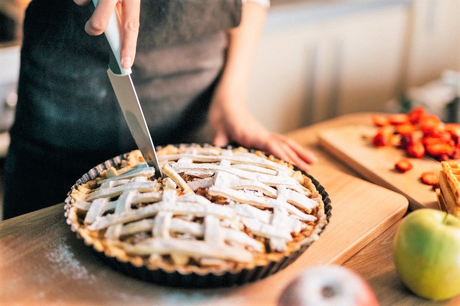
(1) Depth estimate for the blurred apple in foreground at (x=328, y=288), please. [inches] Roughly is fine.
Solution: 23in.
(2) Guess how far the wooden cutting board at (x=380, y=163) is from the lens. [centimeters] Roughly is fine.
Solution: 85cm.
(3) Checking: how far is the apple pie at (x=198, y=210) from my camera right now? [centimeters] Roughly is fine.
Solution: 66cm.
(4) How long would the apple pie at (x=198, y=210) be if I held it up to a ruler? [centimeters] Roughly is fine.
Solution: 25cm.
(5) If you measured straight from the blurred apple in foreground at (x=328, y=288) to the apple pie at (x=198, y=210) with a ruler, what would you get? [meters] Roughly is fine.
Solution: 0.14m.
